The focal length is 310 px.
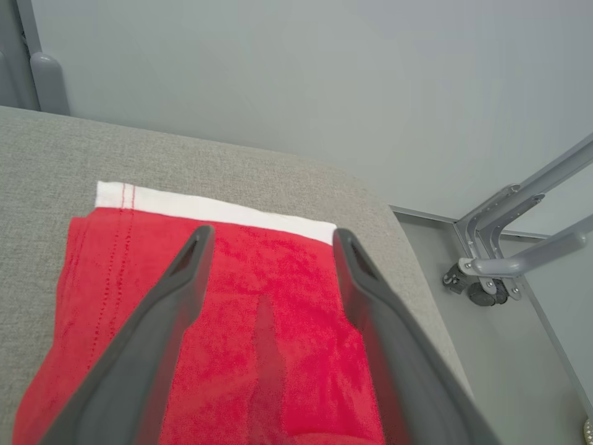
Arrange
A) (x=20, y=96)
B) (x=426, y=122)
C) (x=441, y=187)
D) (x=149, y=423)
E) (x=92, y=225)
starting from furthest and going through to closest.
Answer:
1. (x=441, y=187)
2. (x=426, y=122)
3. (x=20, y=96)
4. (x=92, y=225)
5. (x=149, y=423)

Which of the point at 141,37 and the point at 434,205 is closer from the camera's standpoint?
the point at 141,37

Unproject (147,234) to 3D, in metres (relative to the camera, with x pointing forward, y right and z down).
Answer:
(0.139, -0.071, 0.006)

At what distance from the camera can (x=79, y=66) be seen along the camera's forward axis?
41.3 centimetres

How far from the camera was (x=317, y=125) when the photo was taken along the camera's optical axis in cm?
56.4

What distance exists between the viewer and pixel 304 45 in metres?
0.441

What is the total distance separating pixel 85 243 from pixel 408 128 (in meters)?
0.596

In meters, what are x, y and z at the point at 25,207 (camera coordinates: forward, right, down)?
(0.159, -0.155, -0.008)

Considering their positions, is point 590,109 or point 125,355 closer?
point 125,355

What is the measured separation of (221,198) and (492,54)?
0.524 m

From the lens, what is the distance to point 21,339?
125 millimetres

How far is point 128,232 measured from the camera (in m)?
0.136

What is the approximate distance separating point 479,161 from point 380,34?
41.7 cm

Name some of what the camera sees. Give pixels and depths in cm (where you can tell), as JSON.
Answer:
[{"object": "caster", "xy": [482, 294]}, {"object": "garment", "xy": [259, 322], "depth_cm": 14.8}]

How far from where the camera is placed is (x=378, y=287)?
0.263 feet

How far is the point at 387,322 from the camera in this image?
0.072 meters

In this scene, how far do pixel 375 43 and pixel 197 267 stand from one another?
0.486 m

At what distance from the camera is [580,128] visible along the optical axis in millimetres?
634
